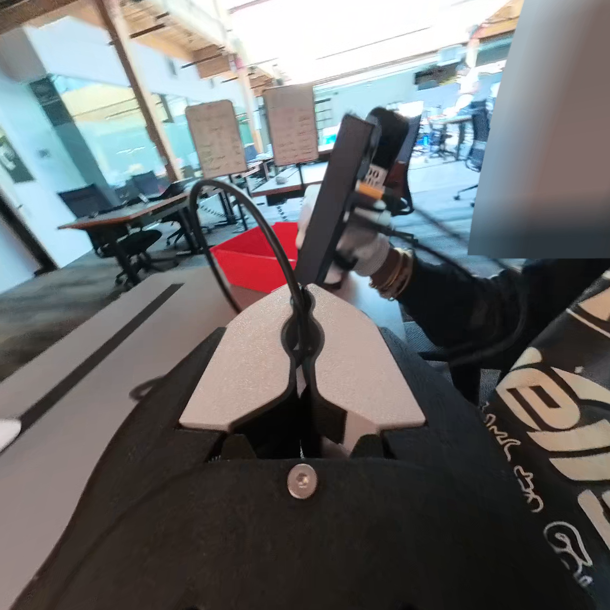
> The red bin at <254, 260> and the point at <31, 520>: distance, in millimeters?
roughly 460 millimeters
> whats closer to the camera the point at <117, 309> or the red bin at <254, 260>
the red bin at <254, 260>
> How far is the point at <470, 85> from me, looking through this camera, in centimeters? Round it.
roughly 473 centimeters
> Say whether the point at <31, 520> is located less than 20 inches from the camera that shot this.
yes
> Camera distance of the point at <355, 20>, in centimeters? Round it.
roughly 458 centimeters
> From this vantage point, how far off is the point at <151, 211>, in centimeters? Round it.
roughly 236 centimeters
